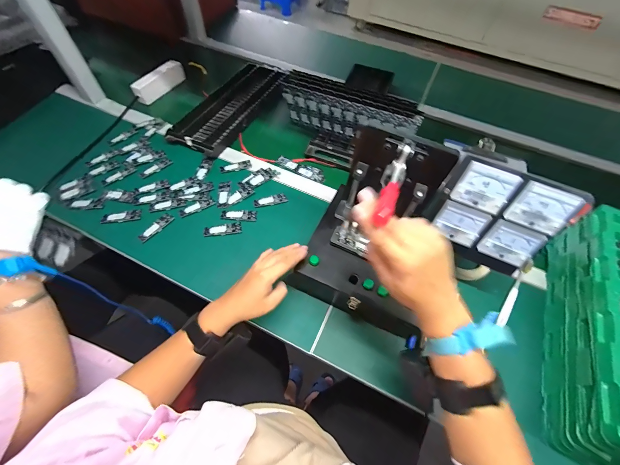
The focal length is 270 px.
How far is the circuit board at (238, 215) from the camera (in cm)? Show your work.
Edges: (220, 215), (256, 216)
Actual span ≈ 7.4 cm
Span in the image = √((256 − 220)² + (216 − 215)²) = 36 px
Depth = focal length × actual span / span in the image = 270 × 7.4 / 36 = 55.5 cm
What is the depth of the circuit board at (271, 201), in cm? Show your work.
Edges: (254, 204), (287, 197)
Actual span ≈ 7.3 cm
Span in the image = √((287 − 254)² + (204 − 197)²) = 34 px
Depth = focal length × actual span / span in the image = 270 × 7.3 / 34 = 58.0 cm
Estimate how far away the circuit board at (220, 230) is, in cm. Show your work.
Edges: (203, 232), (241, 227)
Actual span ≈ 7.7 cm
Span in the image = √((241 − 203)² + (232 − 227)²) = 38 px
Depth = focal length × actual span / span in the image = 270 × 7.7 / 38 = 54.7 cm
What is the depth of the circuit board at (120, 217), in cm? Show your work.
Edges: (101, 220), (141, 213)
Actual span ≈ 8.2 cm
Span in the image = √((141 − 101)² + (220 − 213)²) = 41 px
Depth = focal length × actual span / span in the image = 270 × 8.2 / 41 = 54.0 cm
